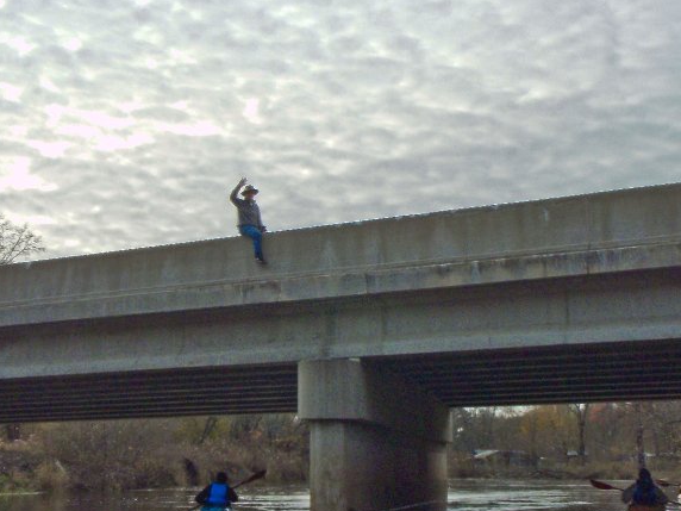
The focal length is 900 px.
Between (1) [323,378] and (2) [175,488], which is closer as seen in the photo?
(1) [323,378]

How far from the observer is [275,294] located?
16857 millimetres

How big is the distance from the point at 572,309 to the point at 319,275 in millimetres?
4699

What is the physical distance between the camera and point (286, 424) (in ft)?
201

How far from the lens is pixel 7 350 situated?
65.7ft

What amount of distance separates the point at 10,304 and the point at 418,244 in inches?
371

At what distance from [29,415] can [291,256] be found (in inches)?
579

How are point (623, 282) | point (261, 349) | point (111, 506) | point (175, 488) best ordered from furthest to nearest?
1. point (175, 488)
2. point (111, 506)
3. point (261, 349)
4. point (623, 282)

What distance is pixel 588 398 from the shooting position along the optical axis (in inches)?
951

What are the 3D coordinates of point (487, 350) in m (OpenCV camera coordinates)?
(2.61, 1.69, 15.93)

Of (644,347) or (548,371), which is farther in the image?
(548,371)

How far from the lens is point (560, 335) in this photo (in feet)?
50.0

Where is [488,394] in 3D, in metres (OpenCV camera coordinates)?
(3.87, 3.64, 23.43)

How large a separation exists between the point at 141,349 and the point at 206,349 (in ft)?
5.27

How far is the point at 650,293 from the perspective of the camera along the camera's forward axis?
48.4 ft

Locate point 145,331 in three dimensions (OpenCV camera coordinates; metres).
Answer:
(-4.08, 1.60, 18.76)

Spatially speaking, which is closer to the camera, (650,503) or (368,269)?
(368,269)

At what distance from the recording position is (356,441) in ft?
55.8

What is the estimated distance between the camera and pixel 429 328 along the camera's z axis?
16.3m

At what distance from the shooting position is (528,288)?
611 inches

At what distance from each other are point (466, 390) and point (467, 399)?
1.83 meters

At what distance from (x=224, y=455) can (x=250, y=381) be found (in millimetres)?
26685

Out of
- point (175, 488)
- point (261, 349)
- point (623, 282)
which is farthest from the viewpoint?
point (175, 488)
